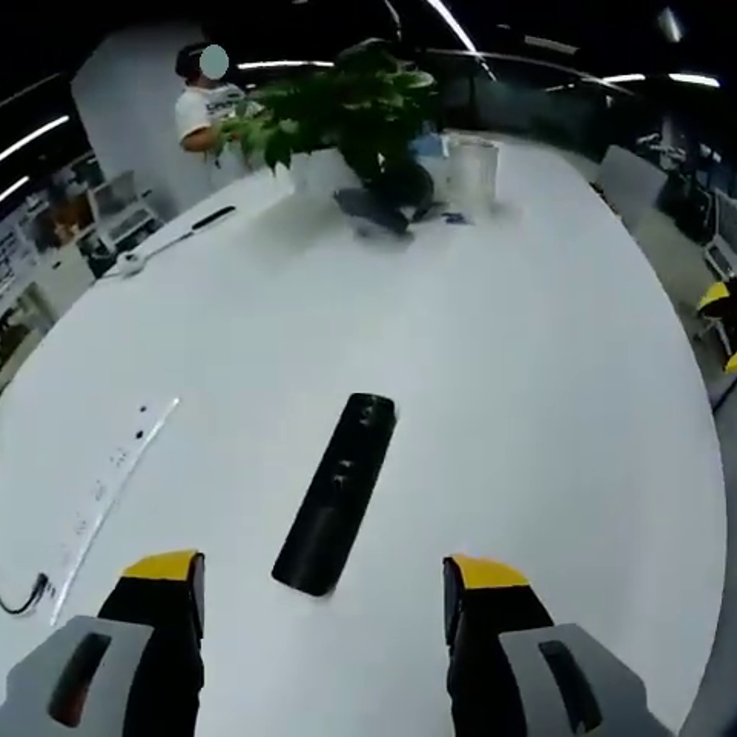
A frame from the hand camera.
### Is the long black remote near (309, 564) wider than 8 cm across? Answer in JSON.
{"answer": false}

### To put the potted plant near (303, 122) at the long black remote near (309, 564), which way in the frame must it move? Answer with up or down. Answer in JSON.
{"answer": "down"}

### The potted plant near (303, 122) is the goal; which way does the long black remote near (309, 564) move relative to the camera: farther or closer? Answer in JSON.
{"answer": "farther"}

